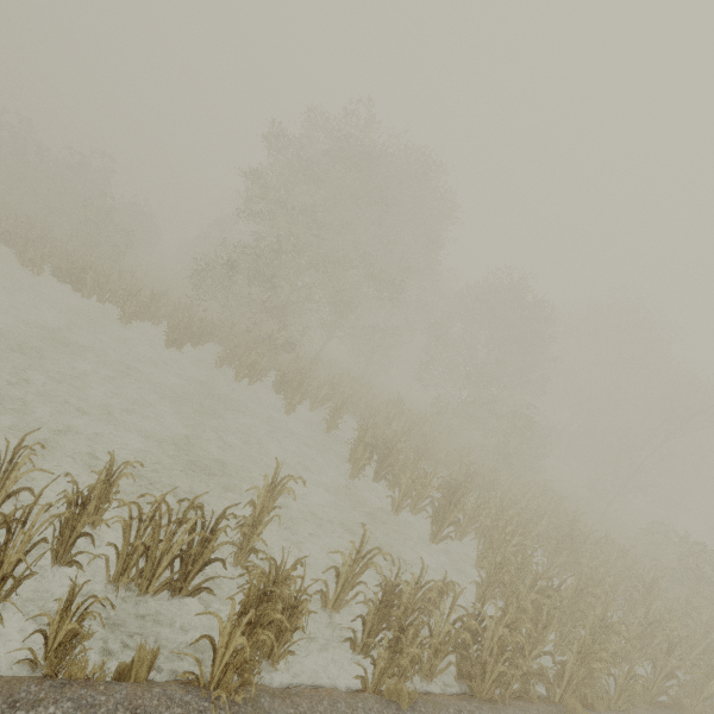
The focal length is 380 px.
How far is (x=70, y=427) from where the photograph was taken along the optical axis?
8.76m

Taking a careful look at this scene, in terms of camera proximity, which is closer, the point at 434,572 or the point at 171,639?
the point at 171,639

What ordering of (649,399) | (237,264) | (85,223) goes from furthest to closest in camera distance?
1. (649,399)
2. (85,223)
3. (237,264)

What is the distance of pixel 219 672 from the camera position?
413cm

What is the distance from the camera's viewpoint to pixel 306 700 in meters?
4.53

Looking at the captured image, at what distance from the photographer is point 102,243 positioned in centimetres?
2669

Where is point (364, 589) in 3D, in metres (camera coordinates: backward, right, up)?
(-8.12, 0.16, -5.01)

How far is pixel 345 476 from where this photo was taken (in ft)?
42.7

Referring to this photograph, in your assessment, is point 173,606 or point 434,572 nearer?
point 173,606

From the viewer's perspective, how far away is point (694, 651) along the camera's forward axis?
10.5 m

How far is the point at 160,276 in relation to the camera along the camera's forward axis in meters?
30.4

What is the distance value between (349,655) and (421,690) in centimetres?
126

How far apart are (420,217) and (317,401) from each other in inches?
523

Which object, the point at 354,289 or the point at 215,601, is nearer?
the point at 215,601

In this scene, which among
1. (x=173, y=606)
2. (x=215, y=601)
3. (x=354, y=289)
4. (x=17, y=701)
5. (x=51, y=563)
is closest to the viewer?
(x=17, y=701)

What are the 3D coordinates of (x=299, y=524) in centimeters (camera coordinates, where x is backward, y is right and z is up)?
(-929, -143, -412)

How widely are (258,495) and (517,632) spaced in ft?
17.8

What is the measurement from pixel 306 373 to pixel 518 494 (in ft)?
32.5

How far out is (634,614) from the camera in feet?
36.1

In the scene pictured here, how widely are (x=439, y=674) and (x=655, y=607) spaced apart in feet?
25.8

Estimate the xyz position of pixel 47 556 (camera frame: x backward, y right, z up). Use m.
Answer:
(-5.63, -4.66, -3.00)

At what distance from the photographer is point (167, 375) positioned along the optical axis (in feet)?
46.6
